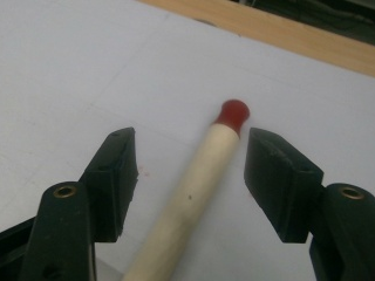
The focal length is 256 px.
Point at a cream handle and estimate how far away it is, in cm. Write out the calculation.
Pixel: (198, 176)
Endpoints: (176, 187), (206, 205)
Apparent size = √((206 - 176)² + (205 - 187)²) = 35 px
Actual size ≈ 2.1 cm
Depth = focal length · actual size / apparent size = 256 · 2.1 / 35 = 15.4 cm
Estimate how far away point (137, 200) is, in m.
0.16
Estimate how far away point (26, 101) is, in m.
0.20
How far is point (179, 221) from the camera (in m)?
0.14
